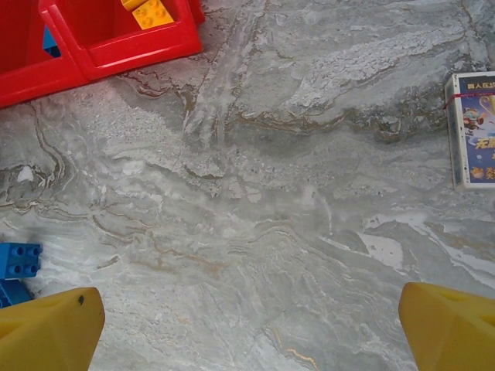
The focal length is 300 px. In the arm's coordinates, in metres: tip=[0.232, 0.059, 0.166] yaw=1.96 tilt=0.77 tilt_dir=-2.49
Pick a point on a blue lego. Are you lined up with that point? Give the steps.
Blue lego: at (19, 258)
Going straight down, the gripper lands at: (298, 285)
Error right in the image ≈ -0.252 m
Error up in the image ≈ 0.026 m
Image right, in the arm's axes = (cos(yaw), sin(yaw)) = (cos(1.96), sin(1.96)) = (-0.379, 0.925)
Image up, in the arm's axes = (-sin(yaw), cos(yaw)) = (-0.925, -0.379)
Move = error right × image right + error up × image up = -0.252 × (-0.379, 0.925) + 0.026 × (-0.925, -0.379) = (0.071, -0.243) m
Goal = tip + move = (0.232, 0.059) + (0.071, -0.243) = (0.303, -0.184) m
Distance to move = √(0.071² + (-0.243)²) = 0.253 m
Lined up (within 0.02 m)? 0.253 ≥ 0.02, so no
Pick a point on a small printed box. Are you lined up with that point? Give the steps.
Small printed box: at (469, 92)
Going straight down, the gripper lands at: (298, 285)
Error right in the image ≈ 0.137 m
Error up in the image ≈ 0.135 m
Image right, in the arm's axes = (cos(yaw), sin(yaw)) = (cos(1.96), sin(1.96)) = (-0.379, 0.925)
Image up, in the arm's axes = (-sin(yaw), cos(yaw)) = (-0.925, -0.379)
Move = error right × image right + error up × image up = 0.137 × (-0.379, 0.925) + 0.135 × (-0.925, -0.379) = (-0.177, 0.076) m
Goal = tip + move = (0.232, 0.059) + (-0.177, 0.076) = (0.055, 0.135) m
Distance to move = √((-0.177)² + 0.076²) = 0.193 m
Lined up (within 0.02 m)? 0.193 ≥ 0.02, so no
